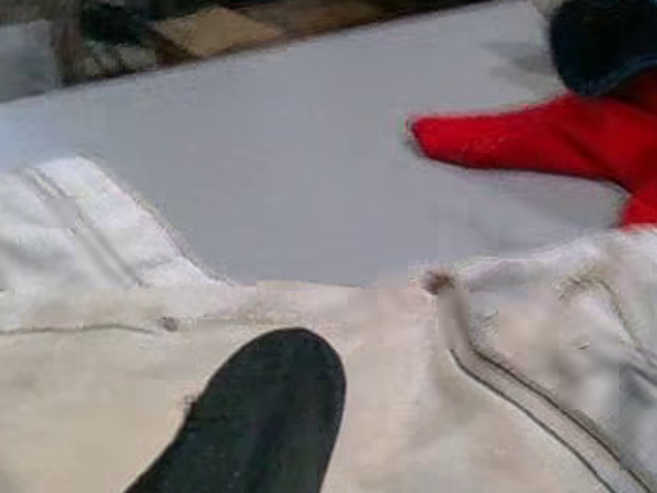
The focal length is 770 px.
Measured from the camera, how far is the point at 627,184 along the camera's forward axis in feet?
1.232

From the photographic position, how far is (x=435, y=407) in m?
0.173

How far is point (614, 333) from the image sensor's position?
17.9 centimetres

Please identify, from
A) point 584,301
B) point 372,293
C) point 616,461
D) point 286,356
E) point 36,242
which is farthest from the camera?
point 36,242

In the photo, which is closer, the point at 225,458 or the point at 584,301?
the point at 225,458

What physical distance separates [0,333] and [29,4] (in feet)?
3.661

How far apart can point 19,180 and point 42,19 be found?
3.015 feet

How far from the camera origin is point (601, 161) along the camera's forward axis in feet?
1.269

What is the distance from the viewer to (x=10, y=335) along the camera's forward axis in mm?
244

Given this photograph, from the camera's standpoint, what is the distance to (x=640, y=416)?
0.163 meters

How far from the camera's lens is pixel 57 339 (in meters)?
0.244

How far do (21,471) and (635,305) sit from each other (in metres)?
0.160

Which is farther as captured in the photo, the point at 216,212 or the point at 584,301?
the point at 216,212

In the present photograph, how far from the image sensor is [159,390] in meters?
0.225

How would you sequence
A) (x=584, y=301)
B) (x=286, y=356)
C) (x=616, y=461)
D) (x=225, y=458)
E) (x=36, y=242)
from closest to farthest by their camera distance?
(x=225, y=458) → (x=286, y=356) → (x=616, y=461) → (x=584, y=301) → (x=36, y=242)

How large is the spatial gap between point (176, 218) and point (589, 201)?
207mm

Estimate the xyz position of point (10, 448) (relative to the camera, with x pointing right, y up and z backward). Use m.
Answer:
(-0.080, -0.052, -0.204)

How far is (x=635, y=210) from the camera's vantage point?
0.334m

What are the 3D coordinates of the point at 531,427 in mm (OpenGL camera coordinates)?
(43, -38, -155)

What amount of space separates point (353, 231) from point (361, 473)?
0.224 m

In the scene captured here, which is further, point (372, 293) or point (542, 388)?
point (372, 293)

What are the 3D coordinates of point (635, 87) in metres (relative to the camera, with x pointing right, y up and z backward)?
(0.163, 0.085, -0.398)

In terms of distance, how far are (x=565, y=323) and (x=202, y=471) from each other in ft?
0.446
